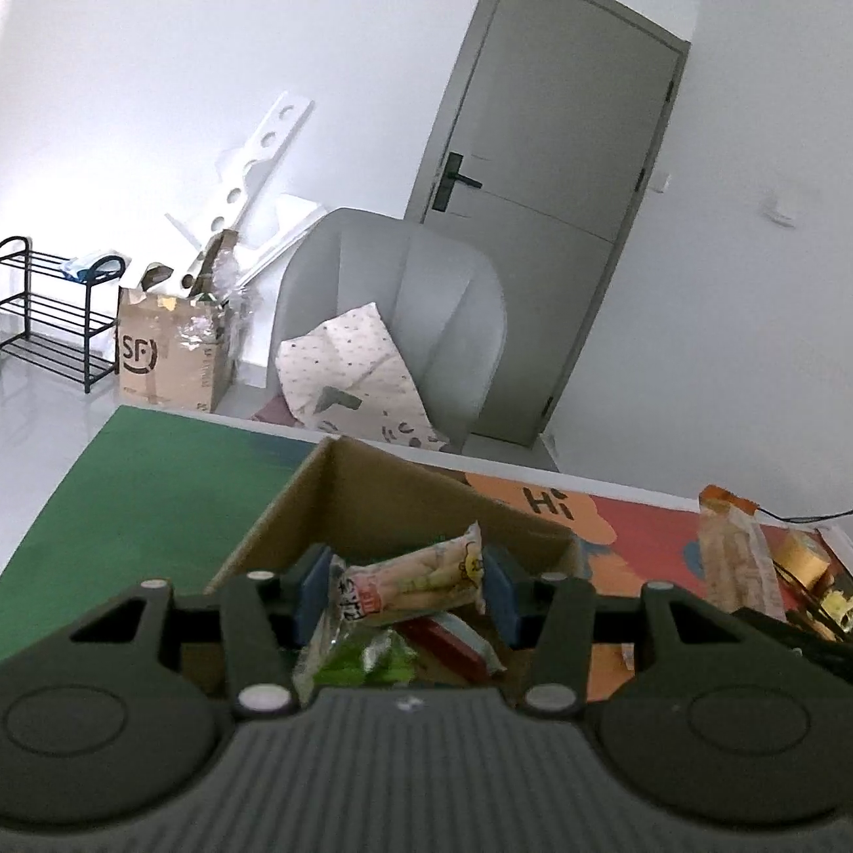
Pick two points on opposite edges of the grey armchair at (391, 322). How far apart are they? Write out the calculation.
True size ≈ 46.0 cm
Edges: (280, 289), (500, 355)
Apparent size = √((500 − 280)² + (355 − 289)²) = 230 px
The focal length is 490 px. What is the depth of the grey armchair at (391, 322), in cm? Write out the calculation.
Distance = focal length × true size / apparent size = 490 × 46.0 / 230 = 98.0 cm
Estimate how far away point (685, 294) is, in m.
1.377
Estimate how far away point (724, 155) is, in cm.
117.1
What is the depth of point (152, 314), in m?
1.464
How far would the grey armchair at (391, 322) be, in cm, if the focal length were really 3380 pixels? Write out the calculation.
Distance = focal length × true size / apparent size = 3380 × 46.0 / 230 = 676.0 cm
